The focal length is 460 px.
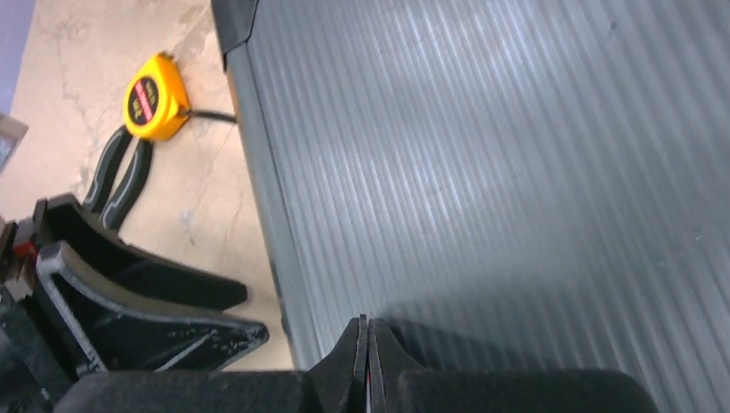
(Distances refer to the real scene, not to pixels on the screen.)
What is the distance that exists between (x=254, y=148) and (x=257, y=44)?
4.3 cm

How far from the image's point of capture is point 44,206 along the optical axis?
241 millimetres

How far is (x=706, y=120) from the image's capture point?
0.111 metres

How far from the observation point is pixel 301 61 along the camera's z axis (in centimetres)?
17.7

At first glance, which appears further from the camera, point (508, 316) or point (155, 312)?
point (155, 312)

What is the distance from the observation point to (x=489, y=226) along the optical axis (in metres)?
0.137

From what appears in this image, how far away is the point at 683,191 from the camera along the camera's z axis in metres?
0.112

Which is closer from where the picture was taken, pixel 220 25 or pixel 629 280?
pixel 629 280

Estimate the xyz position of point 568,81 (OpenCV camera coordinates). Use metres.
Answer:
(0.058, -0.036, 0.129)

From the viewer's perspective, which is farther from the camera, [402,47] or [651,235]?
[402,47]

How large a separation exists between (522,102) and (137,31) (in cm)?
39.1

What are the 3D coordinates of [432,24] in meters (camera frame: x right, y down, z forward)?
(0.022, -0.060, 0.152)

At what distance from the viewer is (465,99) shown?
144 millimetres

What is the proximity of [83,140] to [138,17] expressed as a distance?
130mm

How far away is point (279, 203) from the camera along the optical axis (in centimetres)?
17.8

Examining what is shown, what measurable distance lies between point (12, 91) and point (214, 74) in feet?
1.159

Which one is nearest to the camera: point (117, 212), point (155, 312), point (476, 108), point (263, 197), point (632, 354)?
point (632, 354)

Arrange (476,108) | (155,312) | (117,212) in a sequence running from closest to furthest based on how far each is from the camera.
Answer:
(476,108) < (155,312) < (117,212)

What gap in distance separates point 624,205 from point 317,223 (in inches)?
3.93

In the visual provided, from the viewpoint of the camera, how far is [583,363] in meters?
0.120

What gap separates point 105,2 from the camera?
0.438 m

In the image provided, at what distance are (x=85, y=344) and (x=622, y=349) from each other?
0.213 meters

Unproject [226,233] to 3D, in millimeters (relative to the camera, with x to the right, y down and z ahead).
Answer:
(-101, 20, 334)
